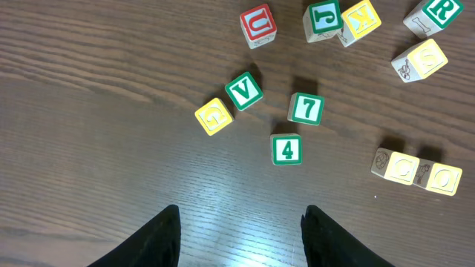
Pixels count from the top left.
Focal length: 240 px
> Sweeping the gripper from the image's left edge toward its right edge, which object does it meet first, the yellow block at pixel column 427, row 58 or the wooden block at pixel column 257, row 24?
The wooden block
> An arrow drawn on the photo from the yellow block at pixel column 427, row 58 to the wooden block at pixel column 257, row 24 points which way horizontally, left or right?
Left
